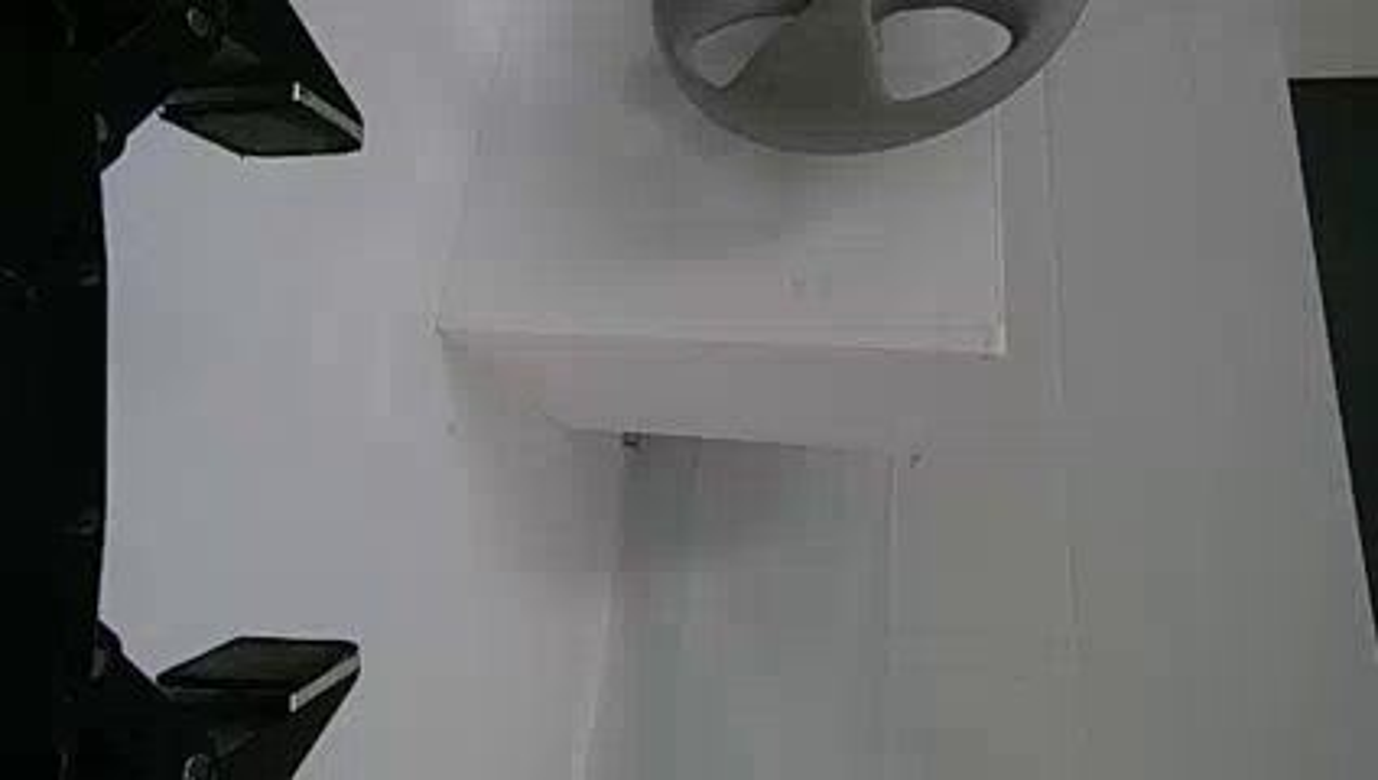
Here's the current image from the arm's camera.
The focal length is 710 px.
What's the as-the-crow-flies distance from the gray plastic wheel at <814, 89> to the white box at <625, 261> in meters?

0.176

